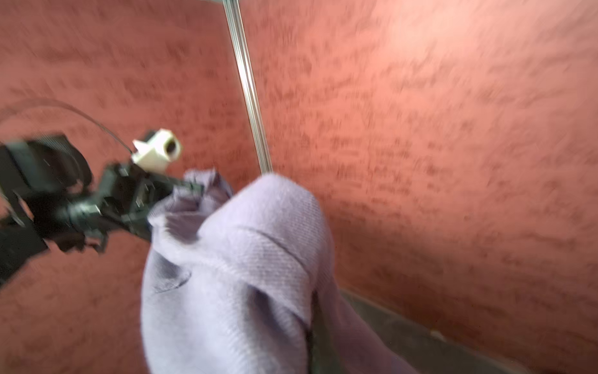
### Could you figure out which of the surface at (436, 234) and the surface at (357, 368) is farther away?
The surface at (436, 234).

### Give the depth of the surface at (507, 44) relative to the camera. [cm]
33.8 cm.

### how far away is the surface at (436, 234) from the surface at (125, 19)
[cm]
88.5 cm.

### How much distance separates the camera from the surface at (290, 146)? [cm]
73.1 cm.

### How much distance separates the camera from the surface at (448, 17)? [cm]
36.8 cm.

